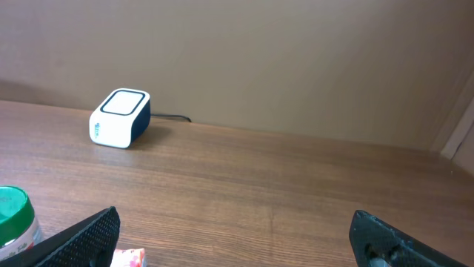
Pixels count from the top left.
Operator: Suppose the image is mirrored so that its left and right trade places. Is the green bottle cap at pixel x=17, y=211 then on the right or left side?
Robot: right
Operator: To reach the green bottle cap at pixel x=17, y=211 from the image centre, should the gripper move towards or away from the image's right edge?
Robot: away from
